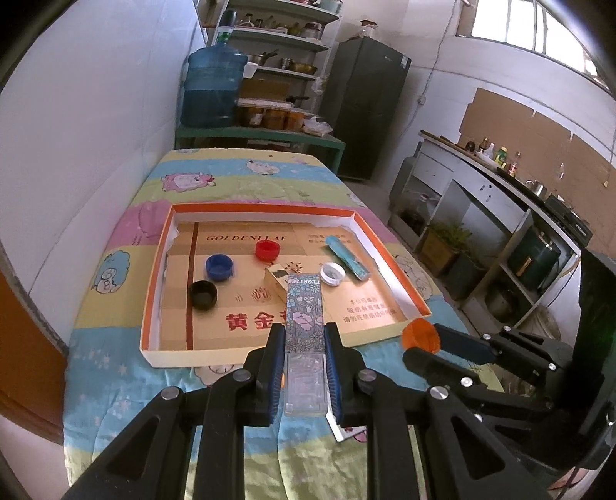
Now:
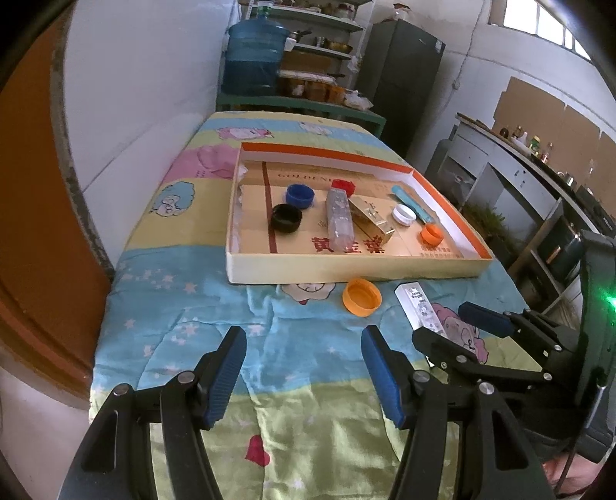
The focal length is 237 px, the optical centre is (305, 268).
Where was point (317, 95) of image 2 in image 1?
[274, 123]
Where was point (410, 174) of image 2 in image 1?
[351, 217]
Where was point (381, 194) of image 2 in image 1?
[314, 247]
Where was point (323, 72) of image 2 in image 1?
[282, 98]
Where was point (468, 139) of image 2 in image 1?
[432, 156]
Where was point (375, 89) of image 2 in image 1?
[338, 110]
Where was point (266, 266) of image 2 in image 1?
[172, 358]
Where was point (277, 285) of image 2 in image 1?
[191, 368]
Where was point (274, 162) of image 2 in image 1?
[205, 222]
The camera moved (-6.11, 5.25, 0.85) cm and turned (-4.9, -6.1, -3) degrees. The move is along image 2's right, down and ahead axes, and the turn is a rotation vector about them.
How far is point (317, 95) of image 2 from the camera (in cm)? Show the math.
Same point in image 1: (274, 123)
Lens distortion: too large to triangulate
Estimated depth ~ 89.6 cm
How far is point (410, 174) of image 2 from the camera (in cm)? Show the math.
Same point in image 1: (351, 217)
Lens distortion: too large to triangulate
Estimated depth ~ 36.9 cm
